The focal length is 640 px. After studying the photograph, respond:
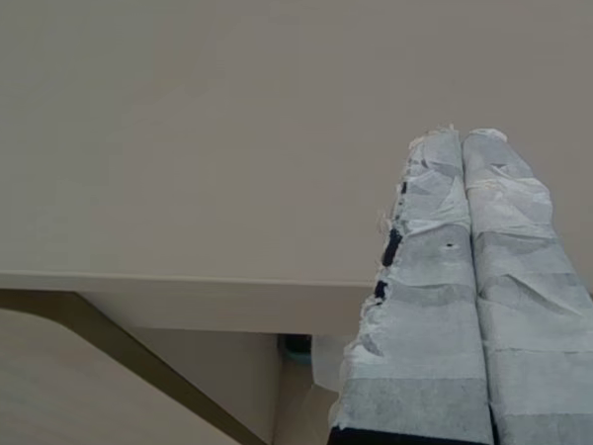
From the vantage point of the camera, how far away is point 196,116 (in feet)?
0.927

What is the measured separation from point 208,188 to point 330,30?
0.097 meters

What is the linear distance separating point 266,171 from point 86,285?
7.7 cm

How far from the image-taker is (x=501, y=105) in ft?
0.850

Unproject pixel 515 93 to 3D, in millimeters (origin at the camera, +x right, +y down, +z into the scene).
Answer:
(93, -55, 261)

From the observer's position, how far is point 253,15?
1.017 ft

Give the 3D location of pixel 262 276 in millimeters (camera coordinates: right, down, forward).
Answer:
(-11, 19, 236)

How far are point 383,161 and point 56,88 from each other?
0.153 m

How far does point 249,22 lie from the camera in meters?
0.308

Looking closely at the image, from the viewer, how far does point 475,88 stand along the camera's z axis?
266 millimetres

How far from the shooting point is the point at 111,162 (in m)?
0.277

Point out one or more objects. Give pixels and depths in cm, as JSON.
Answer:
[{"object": "bare countertop", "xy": [169, 74], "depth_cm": 29.8}]

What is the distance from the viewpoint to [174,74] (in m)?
0.298

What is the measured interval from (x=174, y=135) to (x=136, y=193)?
30 mm

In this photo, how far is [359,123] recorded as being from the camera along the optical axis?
0.267 meters
